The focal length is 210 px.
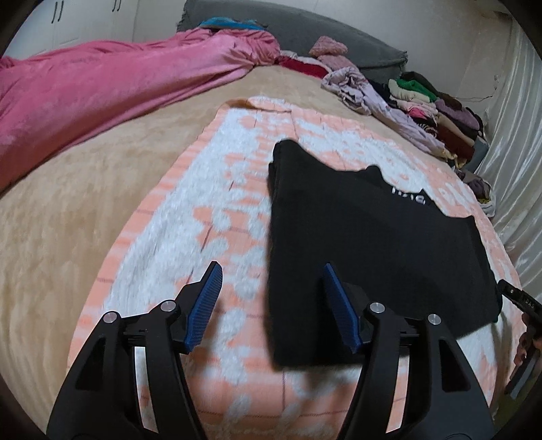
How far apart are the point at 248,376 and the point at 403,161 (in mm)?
541

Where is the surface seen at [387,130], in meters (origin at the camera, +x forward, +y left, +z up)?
(0.663, -0.445, 0.327)

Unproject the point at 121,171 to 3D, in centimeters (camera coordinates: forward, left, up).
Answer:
(20.1, 18.0, 5.3)

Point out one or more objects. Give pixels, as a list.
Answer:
- pink quilt [102, 95]
- black garment [366, 244]

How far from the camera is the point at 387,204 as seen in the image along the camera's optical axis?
0.744 feet

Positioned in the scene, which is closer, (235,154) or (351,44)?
(235,154)

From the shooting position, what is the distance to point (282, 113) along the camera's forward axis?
428mm

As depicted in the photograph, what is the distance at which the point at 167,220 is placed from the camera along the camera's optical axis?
0.565 feet

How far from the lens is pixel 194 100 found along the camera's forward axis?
16.63 inches

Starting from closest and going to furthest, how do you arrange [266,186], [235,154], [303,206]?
[303,206] < [266,186] < [235,154]

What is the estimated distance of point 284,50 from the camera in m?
1.272

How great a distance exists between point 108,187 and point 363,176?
32.2 centimetres

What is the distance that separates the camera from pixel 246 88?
57.3 centimetres

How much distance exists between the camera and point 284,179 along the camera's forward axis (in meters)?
0.190

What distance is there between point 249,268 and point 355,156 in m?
0.313

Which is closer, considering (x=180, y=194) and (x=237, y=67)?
(x=180, y=194)

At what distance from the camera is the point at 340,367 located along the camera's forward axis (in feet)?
0.390

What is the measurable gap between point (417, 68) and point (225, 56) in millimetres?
2039
